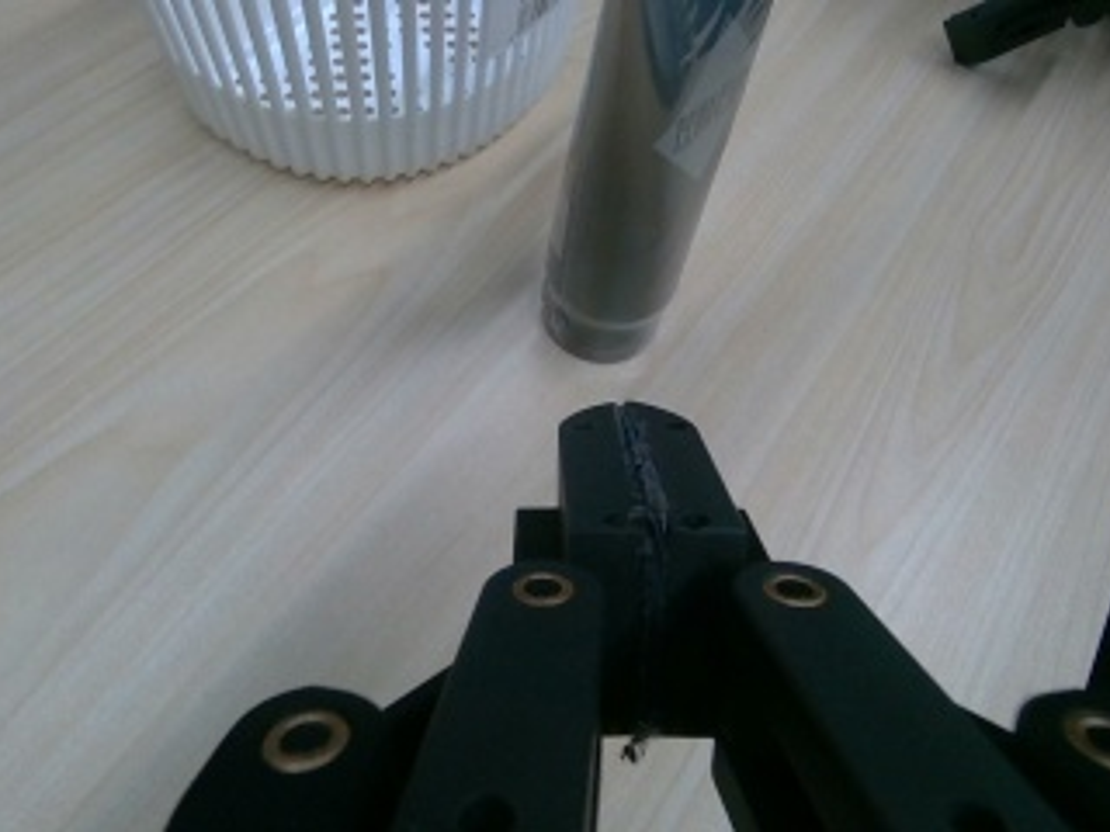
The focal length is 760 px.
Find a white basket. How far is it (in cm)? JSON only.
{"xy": [362, 91], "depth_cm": 21.4}
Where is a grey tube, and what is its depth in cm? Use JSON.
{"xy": [674, 43], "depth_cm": 14.9}
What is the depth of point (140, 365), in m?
0.214
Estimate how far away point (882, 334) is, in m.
0.253
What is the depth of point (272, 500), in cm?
20.1
